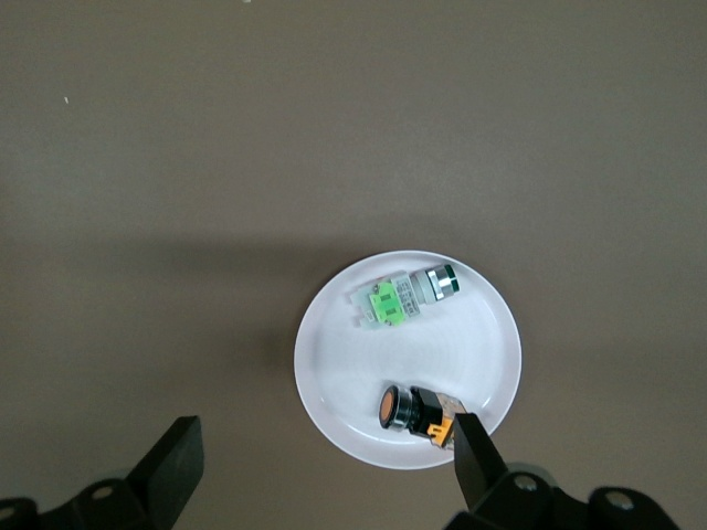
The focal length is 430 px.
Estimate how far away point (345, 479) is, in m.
0.379
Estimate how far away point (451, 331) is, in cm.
35.8
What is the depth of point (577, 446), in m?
0.371
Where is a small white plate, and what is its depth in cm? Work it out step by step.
Location: (457, 350)
Edges: (295, 359), (520, 359)
Apparent size = 520 - 295 = 225 px
Physical size ≈ 18.5 cm
Depth = focal length · physical size / apparent size = 430 · 18.5 / 225 = 35.4 cm
